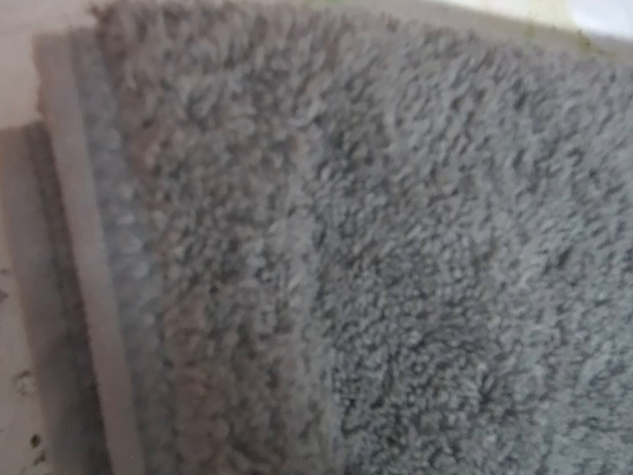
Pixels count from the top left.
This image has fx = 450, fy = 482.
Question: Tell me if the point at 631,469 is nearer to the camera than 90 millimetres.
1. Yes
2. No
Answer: 2.

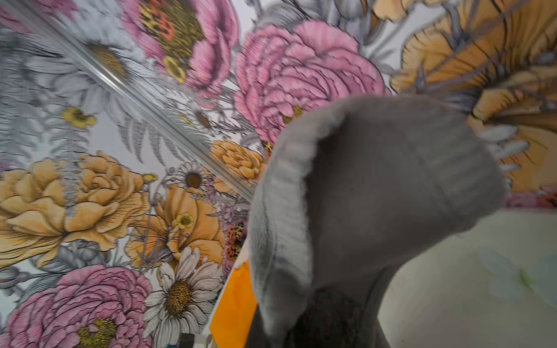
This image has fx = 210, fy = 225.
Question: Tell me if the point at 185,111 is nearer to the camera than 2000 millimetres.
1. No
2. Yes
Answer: 2.

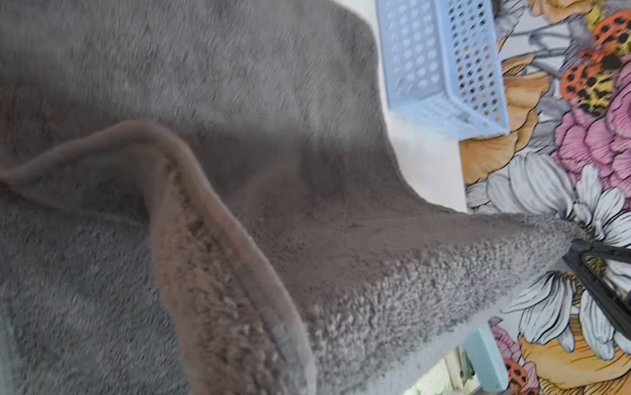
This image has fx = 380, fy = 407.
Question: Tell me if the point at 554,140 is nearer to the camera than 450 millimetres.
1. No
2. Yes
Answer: 1.

